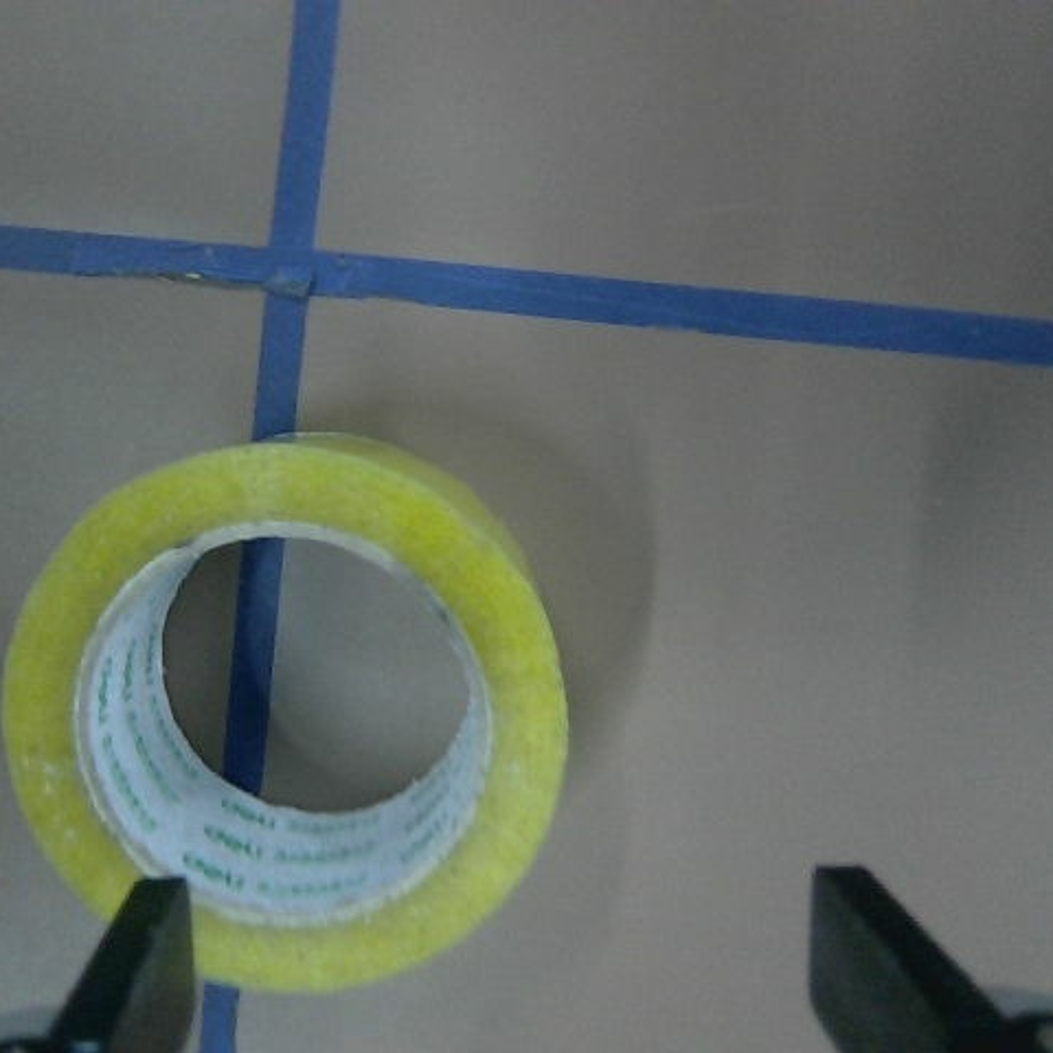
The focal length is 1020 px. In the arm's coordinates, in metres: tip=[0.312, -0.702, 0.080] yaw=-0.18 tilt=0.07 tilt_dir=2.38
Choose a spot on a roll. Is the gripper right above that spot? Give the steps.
Roll: pixel (314, 900)
Where the gripper would land: (493, 816)
Gap right in the image ≈ -0.037 m
Gap up in the image ≈ -0.020 m
Image right, in the arm's axes = (cos(yaw), sin(yaw)) = (cos(-0.18), sin(-0.18)) = (0.984, -0.179)
Image up, in the arm's axes = (-sin(yaw), cos(yaw)) = (0.179, 0.984)
Move = gap right · image right + gap up · image up = -0.037 · (0.984, -0.179) + (-0.020) · (0.179, 0.984) = (-0.040, -0.013) m
Goal = tip + move = (0.312, -0.702) + (-0.040, -0.013) = (0.272, -0.715) m
Distance to move = √((-0.040)² + (-0.013)²) = 0.042 m
Lined up (within 0.02 m)? 0.042 ≥ 0.02, so no
